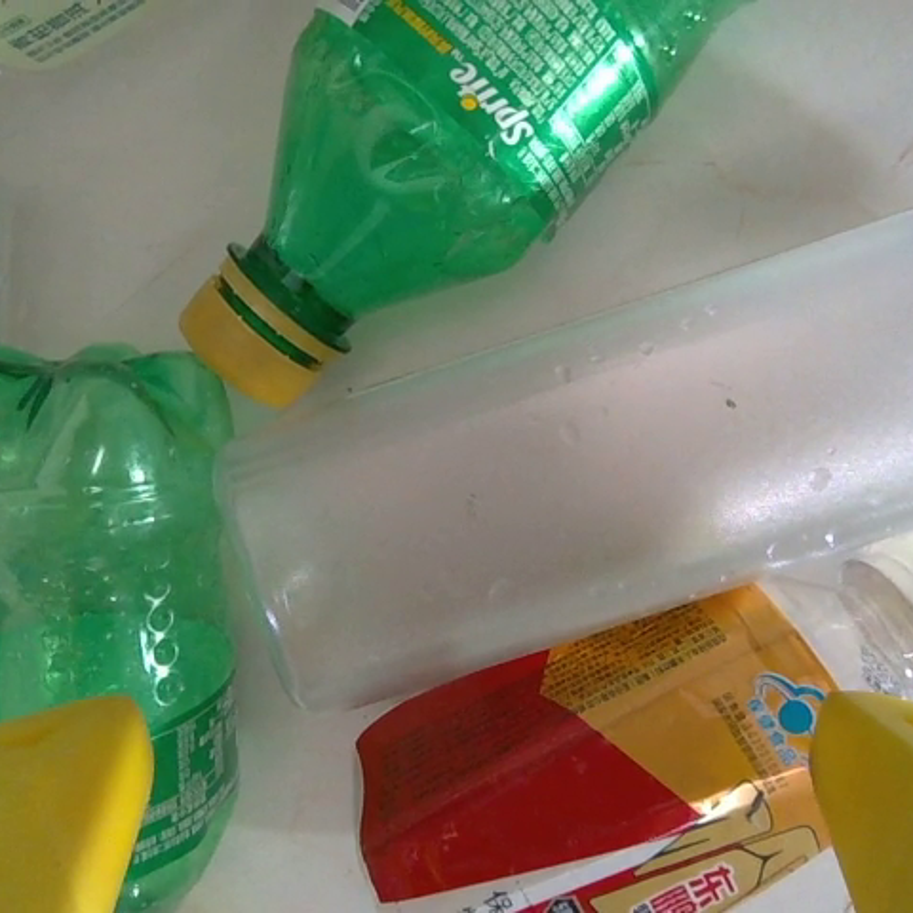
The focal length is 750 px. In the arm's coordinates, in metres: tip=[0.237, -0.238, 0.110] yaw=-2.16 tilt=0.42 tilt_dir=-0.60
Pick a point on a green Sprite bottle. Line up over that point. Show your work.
Green Sprite bottle: pixel (451, 128)
Spot straight below the gripper: (478, 646)
Offset right in the picture ≈ -0.004 m
Offset up in the picture ≈ 0.090 m
Picture right, in the arm's axes = (cos(yaw), sin(yaw)) = (cos(-2.16), sin(-2.16)) = (-0.556, -0.831)
Picture up, in the arm's axes = (-sin(yaw), cos(yaw)) = (0.831, -0.556)
Move = offset right * picture right + offset up * picture up = -0.004 * (-0.556, -0.831) + 0.090 * (0.831, -0.556) = (0.077, -0.047) m
New position = tip + move = (0.237, -0.238) + (0.077, -0.047) = (0.314, -0.285) m
Distance to move = sqrt(0.077^2 + (-0.047)^2) = 0.090 m
Lined up before the move (within 0.02 m)? 0.090 >= 0.02, so no
